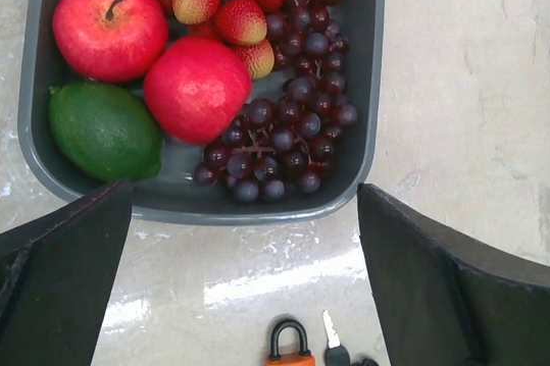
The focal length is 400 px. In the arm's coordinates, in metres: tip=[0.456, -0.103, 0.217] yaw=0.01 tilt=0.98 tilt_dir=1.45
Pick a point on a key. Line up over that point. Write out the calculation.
Key: pixel (336, 351)
Spot straight below the gripper: (208, 181)
Offset right in the picture ≈ 0.119 m
Offset up in the picture ≈ -0.149 m
Picture right, in the arm's axes = (cos(yaw), sin(yaw)) = (cos(0.01), sin(0.01)) = (1.000, 0.010)
Picture up, in the arm's axes = (-sin(yaw), cos(yaw)) = (-0.010, 1.000)
Move = offset right * picture right + offset up * picture up = 0.119 * (1.000, 0.010) + (-0.149) * (-0.010, 1.000) = (0.120, -0.148) m
New position = tip + move = (0.456, -0.103) + (0.120, -0.148) = (0.576, -0.251) m
Length of the move = sqrt(0.120^2 + (-0.148)^2) = 0.191 m
Lined up already (within 0.02 m)? 0.191 >= 0.02, so no
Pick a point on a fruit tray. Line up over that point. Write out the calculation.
Fruit tray: pixel (170, 198)
Spot straight below the gripper: (208, 181)
Offset right in the picture ≈ -0.028 m
Offset up in the picture ≈ -0.013 m
Picture right, in the arm's axes = (cos(yaw), sin(yaw)) = (cos(0.01), sin(0.01)) = (1.000, 0.010)
Picture up, in the arm's axes = (-sin(yaw), cos(yaw)) = (-0.010, 1.000)
Move = offset right * picture right + offset up * picture up = -0.028 * (1.000, 0.010) + (-0.013) * (-0.010, 1.000) = (-0.028, -0.013) m
New position = tip + move = (0.456, -0.103) + (-0.028, -0.013) = (0.428, -0.116) m
Length of the move = sqrt((-0.028)^2 + (-0.013)^2) = 0.031 m
Lined up already (within 0.02 m)? 0.031 >= 0.02, so no
